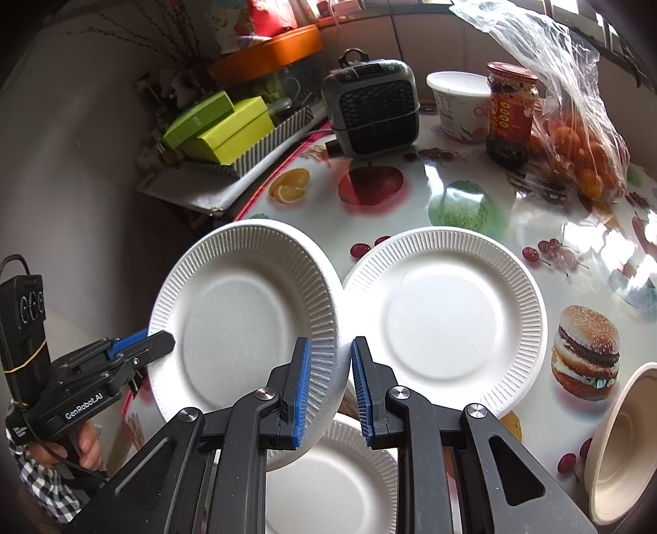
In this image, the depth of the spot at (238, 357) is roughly 0.154 m.
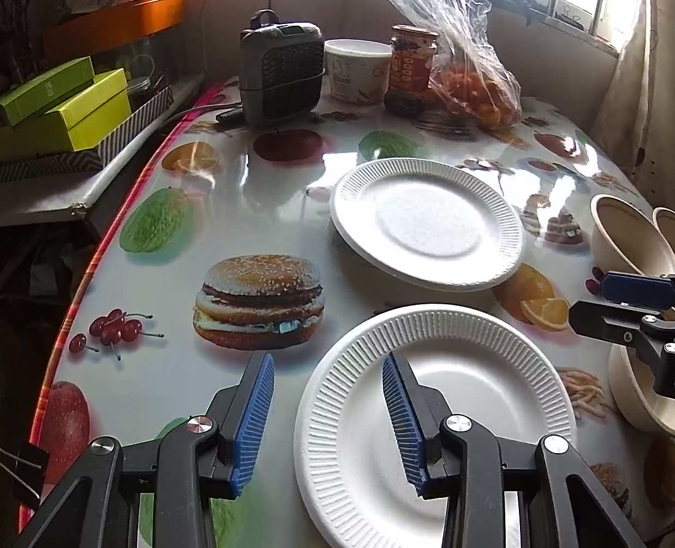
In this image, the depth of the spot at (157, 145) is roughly 0.477 m.
